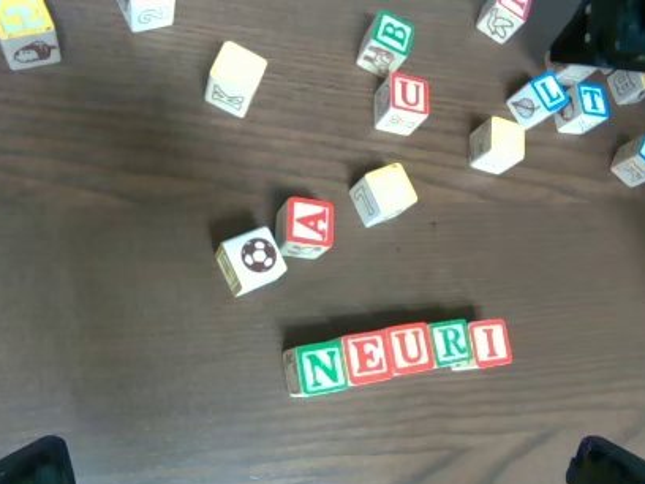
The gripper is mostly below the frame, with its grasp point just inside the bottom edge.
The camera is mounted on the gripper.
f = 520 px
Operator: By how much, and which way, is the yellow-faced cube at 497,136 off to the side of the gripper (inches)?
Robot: 5.3 right
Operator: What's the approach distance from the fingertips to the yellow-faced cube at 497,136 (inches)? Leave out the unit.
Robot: 12.8
